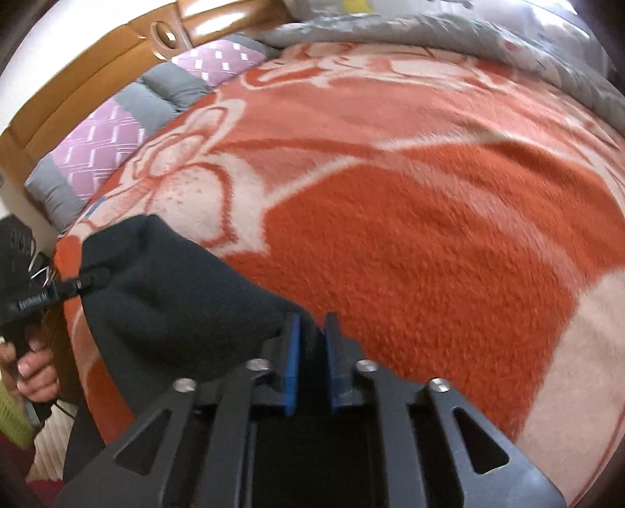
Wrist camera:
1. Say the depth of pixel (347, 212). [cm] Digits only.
19.4
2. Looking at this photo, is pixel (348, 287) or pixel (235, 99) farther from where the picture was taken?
pixel (235, 99)
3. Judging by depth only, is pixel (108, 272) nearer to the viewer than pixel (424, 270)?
no
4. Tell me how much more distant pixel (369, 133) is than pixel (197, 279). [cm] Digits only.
9.3
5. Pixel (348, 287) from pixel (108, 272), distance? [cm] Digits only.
23.8
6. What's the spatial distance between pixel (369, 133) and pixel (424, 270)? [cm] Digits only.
18.4
